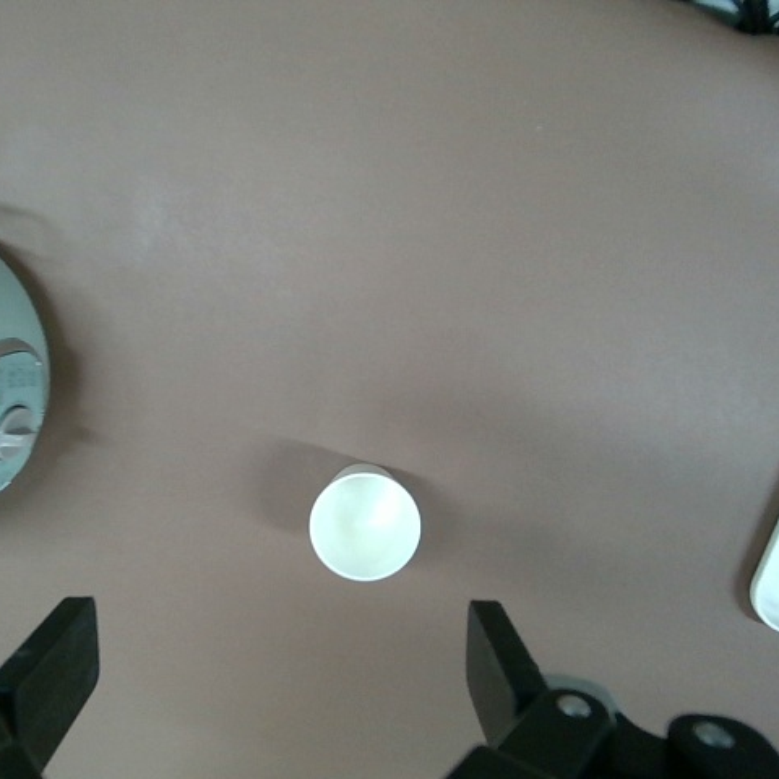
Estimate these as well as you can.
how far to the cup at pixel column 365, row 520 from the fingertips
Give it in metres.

0.282

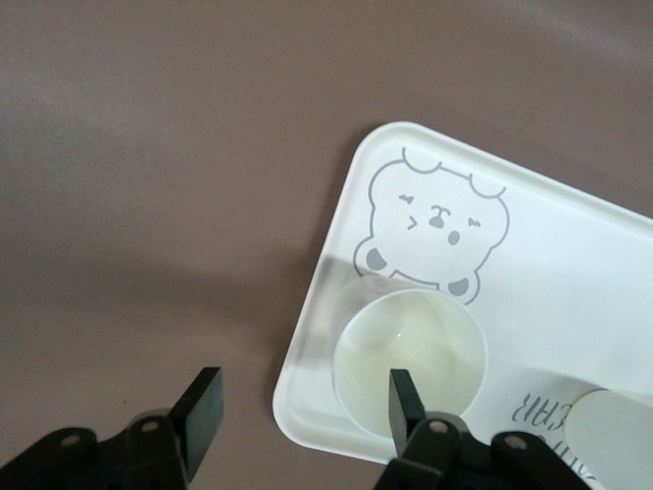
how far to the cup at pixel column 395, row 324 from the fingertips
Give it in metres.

0.116

